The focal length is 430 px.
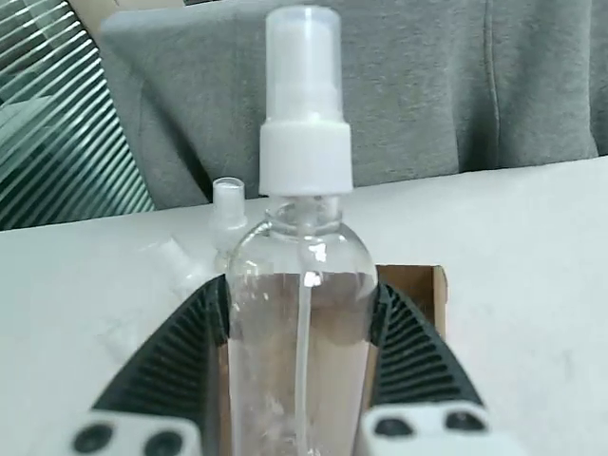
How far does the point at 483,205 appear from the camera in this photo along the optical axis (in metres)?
0.39

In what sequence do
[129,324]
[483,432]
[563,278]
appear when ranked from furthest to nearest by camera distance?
[129,324] → [563,278] → [483,432]

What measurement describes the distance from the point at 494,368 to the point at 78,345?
355mm

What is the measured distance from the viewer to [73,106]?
95.0cm

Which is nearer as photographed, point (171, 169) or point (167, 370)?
point (167, 370)

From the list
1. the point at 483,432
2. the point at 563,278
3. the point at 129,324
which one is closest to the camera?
the point at 483,432

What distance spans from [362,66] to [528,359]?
24.5 cm

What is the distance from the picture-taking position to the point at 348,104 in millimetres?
367

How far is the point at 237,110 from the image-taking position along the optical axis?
400 mm

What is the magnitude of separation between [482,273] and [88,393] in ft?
1.10

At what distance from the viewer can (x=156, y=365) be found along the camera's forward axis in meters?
0.09

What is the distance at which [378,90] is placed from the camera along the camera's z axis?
13.90 inches

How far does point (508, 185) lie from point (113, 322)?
0.39m

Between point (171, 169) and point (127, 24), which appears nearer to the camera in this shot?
point (127, 24)

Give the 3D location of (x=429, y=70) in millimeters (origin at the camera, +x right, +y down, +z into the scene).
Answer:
(90, -123, 334)

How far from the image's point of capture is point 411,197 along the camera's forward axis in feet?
1.39

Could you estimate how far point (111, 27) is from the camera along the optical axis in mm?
389

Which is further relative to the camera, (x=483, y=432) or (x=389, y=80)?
(x=389, y=80)

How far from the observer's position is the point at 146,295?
1.378 feet

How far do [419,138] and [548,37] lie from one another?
0.12m

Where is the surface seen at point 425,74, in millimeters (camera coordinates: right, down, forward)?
(87, -121, 337)

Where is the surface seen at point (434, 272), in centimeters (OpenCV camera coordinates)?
(8.0, 2.9, 28.4)

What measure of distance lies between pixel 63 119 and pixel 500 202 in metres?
0.91
